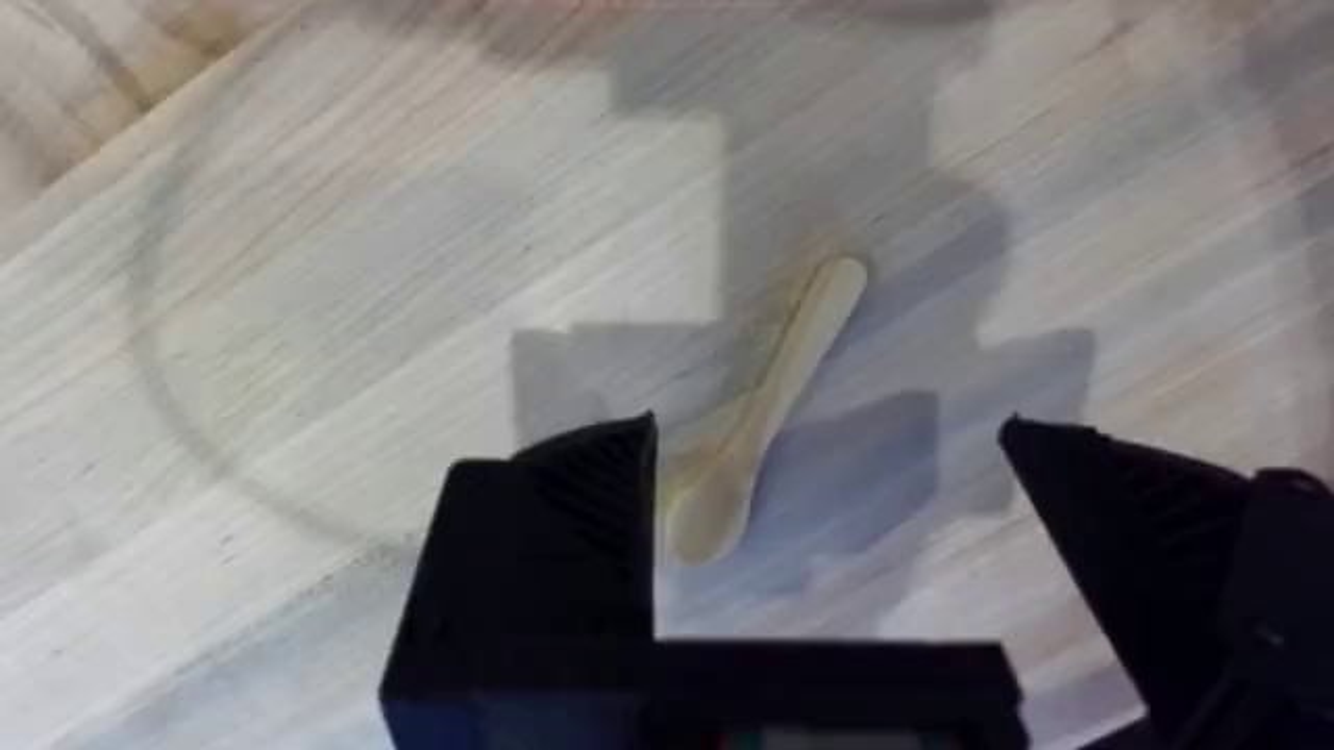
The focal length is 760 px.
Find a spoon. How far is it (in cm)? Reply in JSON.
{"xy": [711, 503], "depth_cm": 24.6}
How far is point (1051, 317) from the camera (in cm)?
23.3
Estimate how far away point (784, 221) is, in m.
0.219
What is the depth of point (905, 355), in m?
0.234
